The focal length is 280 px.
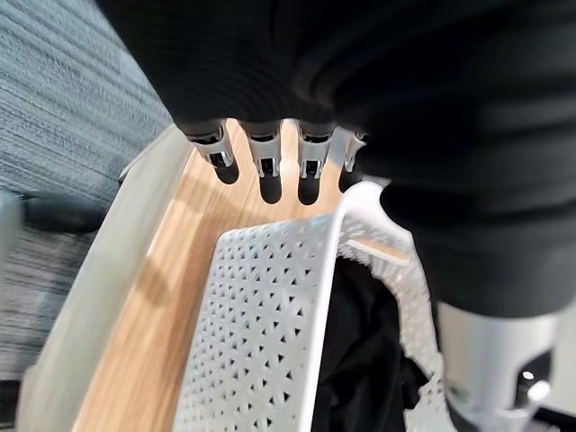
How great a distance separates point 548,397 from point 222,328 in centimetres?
38.1

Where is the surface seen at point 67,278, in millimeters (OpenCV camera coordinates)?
(-412, 84, 511)

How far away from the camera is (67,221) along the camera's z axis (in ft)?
1.620

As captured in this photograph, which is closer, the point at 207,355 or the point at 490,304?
the point at 490,304

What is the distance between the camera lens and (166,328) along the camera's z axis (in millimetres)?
233

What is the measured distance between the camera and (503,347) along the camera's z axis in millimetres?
73

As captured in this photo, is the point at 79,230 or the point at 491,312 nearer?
the point at 491,312

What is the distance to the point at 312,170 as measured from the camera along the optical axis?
0.490ft

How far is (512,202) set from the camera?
2.09 inches

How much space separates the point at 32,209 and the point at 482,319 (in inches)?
24.47

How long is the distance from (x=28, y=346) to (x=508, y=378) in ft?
2.175

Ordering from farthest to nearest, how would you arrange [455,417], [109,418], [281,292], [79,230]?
[79,230]
[109,418]
[281,292]
[455,417]

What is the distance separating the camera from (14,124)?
1.503 ft

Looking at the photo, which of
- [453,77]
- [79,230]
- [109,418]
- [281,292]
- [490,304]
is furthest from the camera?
[79,230]

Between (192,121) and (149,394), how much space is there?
0.230m

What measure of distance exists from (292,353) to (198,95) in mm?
133

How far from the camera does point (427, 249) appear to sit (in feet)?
0.235

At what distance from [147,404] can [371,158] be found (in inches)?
10.22

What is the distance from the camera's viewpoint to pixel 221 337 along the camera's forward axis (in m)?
0.213

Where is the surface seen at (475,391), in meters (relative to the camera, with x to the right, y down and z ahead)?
(0.062, 0.054, 0.095)

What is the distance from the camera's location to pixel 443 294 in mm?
78

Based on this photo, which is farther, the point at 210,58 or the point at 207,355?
the point at 207,355

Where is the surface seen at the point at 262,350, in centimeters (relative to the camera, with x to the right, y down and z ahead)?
(-1.9, 7.3, 17.3)
